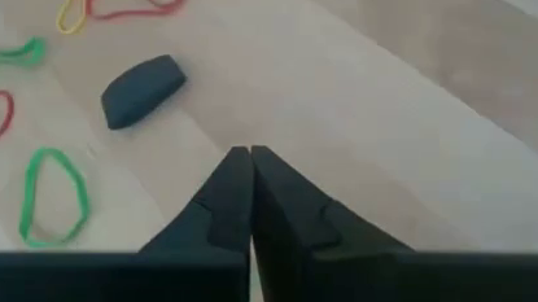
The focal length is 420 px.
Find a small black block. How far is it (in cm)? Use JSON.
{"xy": [143, 87], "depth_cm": 23.6}
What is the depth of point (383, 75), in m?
0.203
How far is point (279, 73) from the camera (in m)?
0.224
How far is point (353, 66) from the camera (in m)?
0.209
